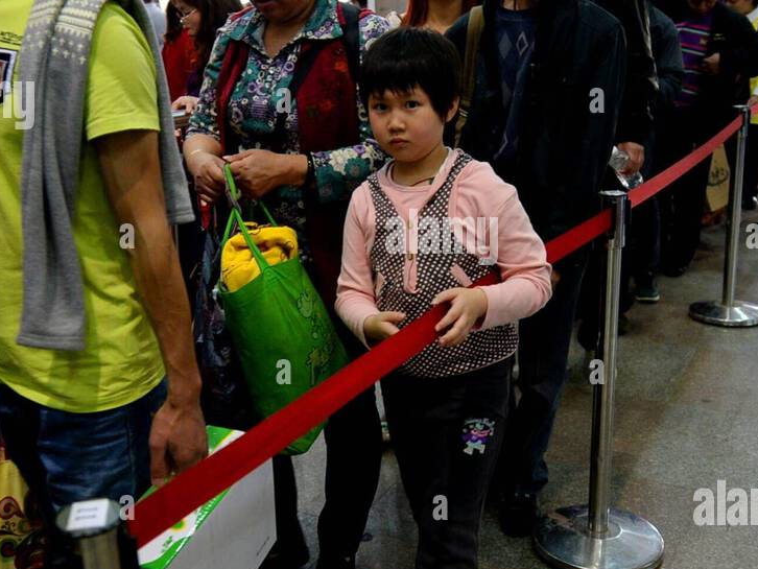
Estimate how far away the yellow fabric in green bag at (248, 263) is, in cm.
203.3
